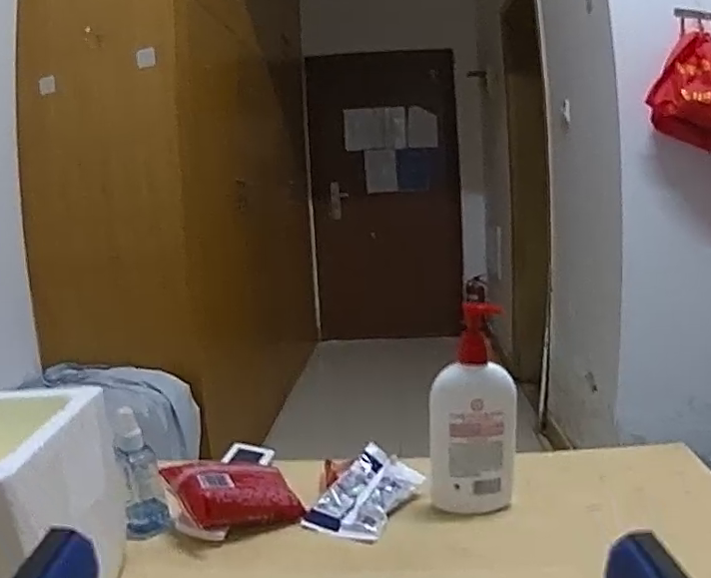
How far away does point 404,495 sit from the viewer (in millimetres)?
573

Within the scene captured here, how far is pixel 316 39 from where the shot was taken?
4.139 m

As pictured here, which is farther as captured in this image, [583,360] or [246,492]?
[583,360]

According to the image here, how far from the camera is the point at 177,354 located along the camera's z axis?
73.11 inches

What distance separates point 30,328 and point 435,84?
320.9cm

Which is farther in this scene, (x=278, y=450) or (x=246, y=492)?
(x=278, y=450)

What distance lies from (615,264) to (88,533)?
1627mm

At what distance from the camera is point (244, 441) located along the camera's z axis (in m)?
2.293

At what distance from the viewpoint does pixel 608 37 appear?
1563 millimetres

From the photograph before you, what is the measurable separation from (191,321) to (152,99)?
70.3 centimetres

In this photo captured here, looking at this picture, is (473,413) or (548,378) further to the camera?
(548,378)

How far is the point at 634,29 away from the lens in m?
1.509

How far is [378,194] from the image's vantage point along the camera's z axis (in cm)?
426.1

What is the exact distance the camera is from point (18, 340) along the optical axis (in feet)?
5.811

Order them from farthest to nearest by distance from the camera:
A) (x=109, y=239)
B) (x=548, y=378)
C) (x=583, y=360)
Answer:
(x=548, y=378)
(x=583, y=360)
(x=109, y=239)

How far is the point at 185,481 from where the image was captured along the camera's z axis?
0.522 m

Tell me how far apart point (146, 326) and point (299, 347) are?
1.783 m

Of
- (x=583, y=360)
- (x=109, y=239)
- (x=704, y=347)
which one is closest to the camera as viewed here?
(x=704, y=347)

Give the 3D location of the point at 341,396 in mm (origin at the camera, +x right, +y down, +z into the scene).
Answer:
(-76, 569, 3206)

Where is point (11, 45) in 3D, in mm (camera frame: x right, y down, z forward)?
(-1142, -855, 1714)

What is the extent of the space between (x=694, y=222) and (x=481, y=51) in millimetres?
2664

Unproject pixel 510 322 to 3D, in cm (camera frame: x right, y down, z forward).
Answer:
(85.0, 17.7, 328.3)

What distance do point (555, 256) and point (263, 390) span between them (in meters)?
1.381
